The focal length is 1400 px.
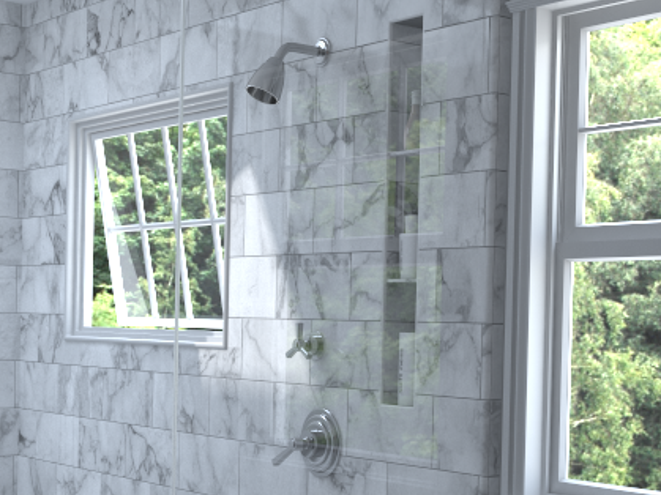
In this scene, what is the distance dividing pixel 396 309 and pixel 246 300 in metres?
0.65

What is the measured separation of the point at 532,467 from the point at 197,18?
4601mm

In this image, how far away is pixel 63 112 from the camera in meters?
7.14

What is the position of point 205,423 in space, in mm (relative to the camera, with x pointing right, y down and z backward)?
(-519, 737, -5896)

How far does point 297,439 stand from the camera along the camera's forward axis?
18.4ft

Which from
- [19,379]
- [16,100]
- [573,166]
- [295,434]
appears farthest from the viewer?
[16,100]

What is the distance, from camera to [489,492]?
9.57 ft

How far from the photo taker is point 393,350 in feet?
19.7

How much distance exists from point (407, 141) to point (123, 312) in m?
1.56

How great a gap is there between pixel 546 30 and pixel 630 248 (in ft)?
1.65

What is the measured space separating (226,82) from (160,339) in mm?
1333

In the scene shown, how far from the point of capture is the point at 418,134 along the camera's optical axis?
660 centimetres

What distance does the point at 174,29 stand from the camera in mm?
7053

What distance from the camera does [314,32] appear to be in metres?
6.86

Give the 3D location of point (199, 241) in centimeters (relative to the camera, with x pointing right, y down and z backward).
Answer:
(-60, -2, -661)

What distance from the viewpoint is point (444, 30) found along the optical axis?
6882 millimetres

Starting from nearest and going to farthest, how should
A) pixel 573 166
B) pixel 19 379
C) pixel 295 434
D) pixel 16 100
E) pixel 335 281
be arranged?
pixel 573 166
pixel 295 434
pixel 335 281
pixel 19 379
pixel 16 100

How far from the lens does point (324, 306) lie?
6.07 m

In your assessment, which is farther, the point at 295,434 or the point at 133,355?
the point at 133,355

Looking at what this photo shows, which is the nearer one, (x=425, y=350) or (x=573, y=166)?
(x=573, y=166)

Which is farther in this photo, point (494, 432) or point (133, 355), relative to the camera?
point (133, 355)

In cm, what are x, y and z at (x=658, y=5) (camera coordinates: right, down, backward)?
(64, -47, -273)

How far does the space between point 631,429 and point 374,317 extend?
29.8 feet
